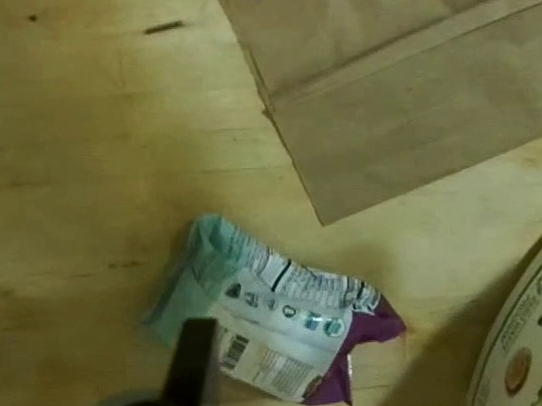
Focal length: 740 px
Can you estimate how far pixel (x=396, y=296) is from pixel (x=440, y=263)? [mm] ~33 millimetres
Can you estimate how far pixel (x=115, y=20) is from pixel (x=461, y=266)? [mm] ~244 millimetres
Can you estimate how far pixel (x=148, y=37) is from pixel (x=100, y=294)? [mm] ~157 millimetres
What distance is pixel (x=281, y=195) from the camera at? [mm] ~426 millimetres
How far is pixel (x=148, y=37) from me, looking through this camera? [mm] ~390 millimetres
